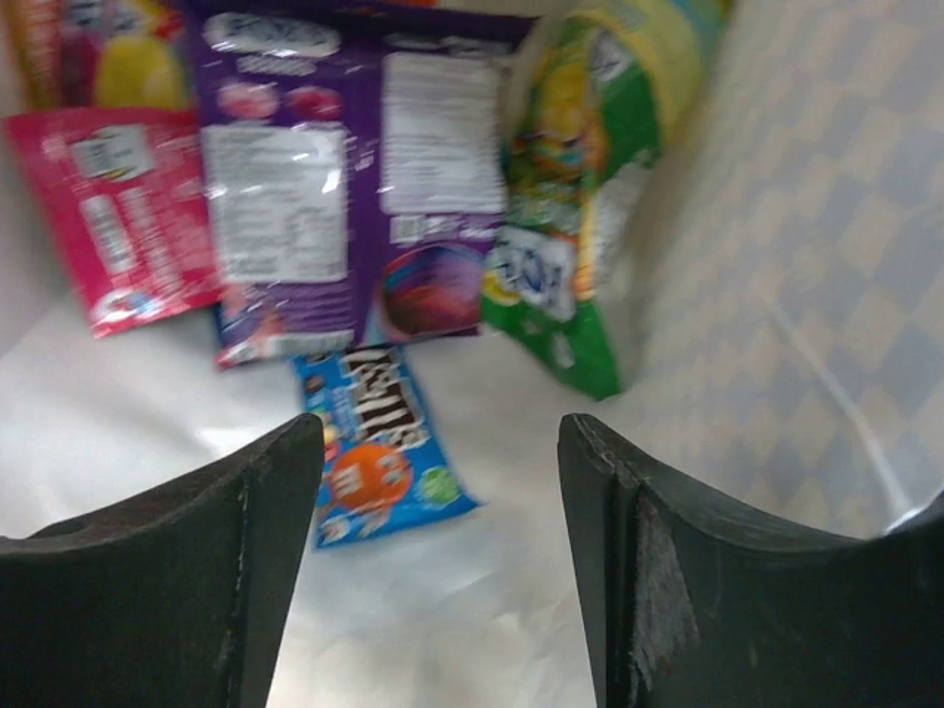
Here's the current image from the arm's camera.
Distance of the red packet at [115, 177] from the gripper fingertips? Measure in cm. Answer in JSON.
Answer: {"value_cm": 18.5}
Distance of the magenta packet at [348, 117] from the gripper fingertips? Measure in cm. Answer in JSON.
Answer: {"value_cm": 14.9}
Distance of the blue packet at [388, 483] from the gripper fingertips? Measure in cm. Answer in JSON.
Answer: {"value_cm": 9.1}
